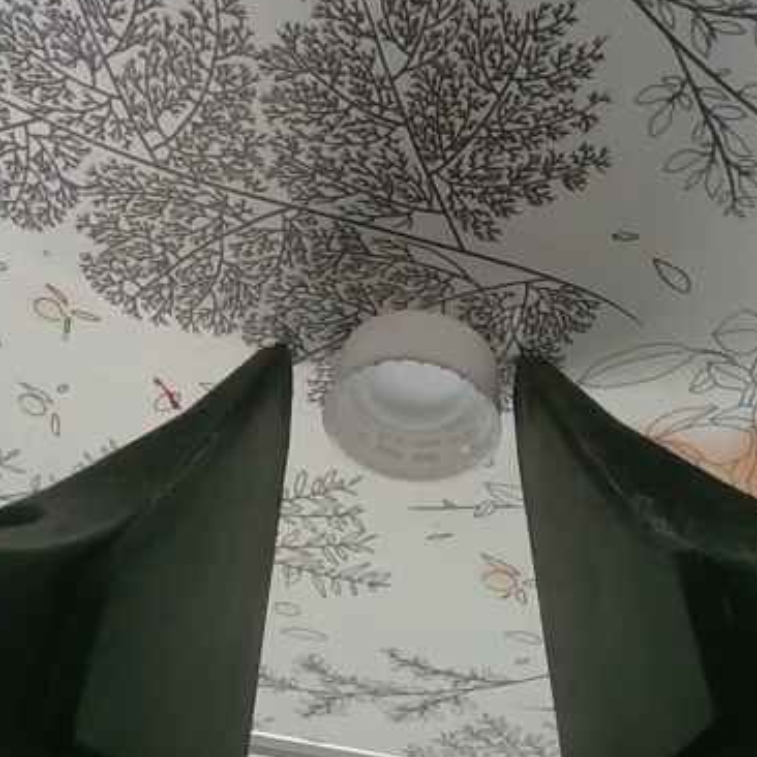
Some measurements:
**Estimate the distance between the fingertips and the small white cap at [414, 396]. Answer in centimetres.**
0.6cm.

